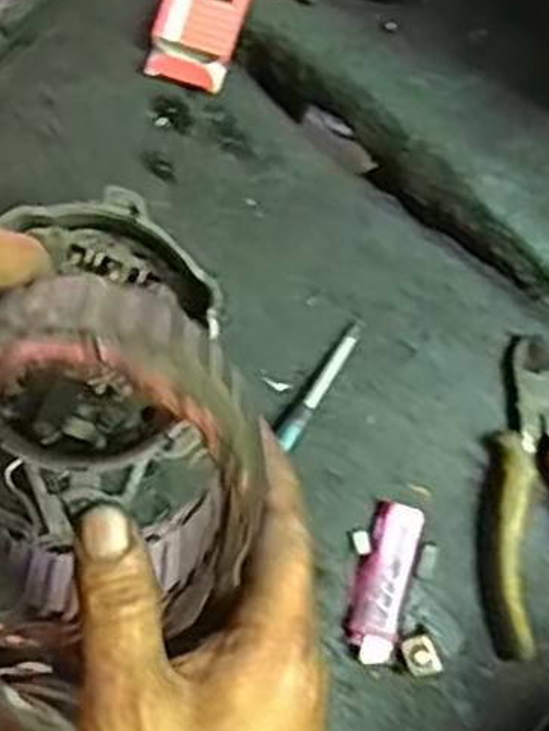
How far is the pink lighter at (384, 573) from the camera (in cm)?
49.4
